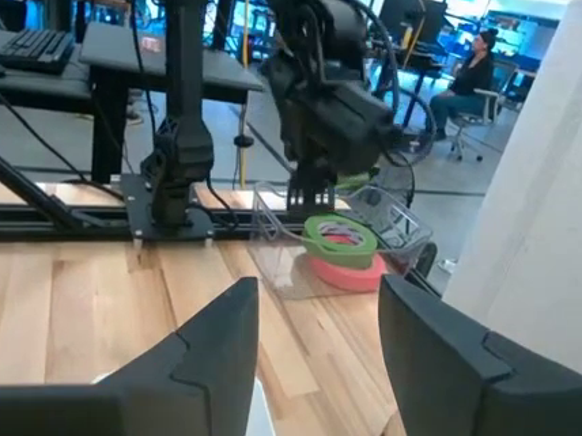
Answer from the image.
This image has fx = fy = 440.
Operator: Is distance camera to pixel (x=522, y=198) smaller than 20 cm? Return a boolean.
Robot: False
